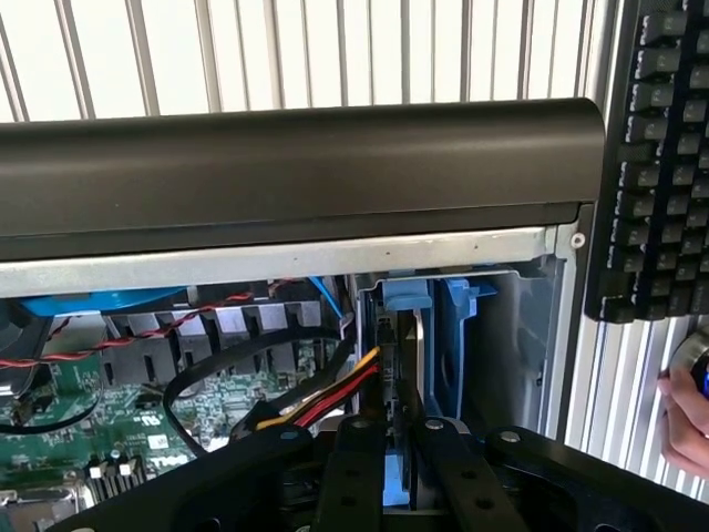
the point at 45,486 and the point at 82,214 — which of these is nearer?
the point at 82,214

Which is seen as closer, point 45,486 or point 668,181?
point 668,181

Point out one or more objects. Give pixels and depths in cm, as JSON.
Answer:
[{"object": "disk", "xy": [404, 299], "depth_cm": 15.0}, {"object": "keyboard", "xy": [659, 155], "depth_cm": 28.0}]

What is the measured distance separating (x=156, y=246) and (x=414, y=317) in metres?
0.093

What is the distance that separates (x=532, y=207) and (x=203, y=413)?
0.279 m

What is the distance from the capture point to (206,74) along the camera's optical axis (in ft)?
0.888

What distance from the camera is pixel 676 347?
36.9cm

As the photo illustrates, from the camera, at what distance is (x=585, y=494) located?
8.3cm

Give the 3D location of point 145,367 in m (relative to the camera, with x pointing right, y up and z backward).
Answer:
(-0.106, -0.049, -0.221)

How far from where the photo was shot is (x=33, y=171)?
0.119 metres

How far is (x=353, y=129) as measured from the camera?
0.126m

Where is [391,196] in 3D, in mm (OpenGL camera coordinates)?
(11, 22, -128)

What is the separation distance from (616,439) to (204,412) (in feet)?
1.188

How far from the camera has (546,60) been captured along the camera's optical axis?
0.286 meters

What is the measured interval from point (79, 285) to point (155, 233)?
2.9cm

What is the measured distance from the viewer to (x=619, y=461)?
404mm

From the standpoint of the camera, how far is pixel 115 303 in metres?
0.138

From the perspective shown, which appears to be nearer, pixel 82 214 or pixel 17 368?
pixel 82 214
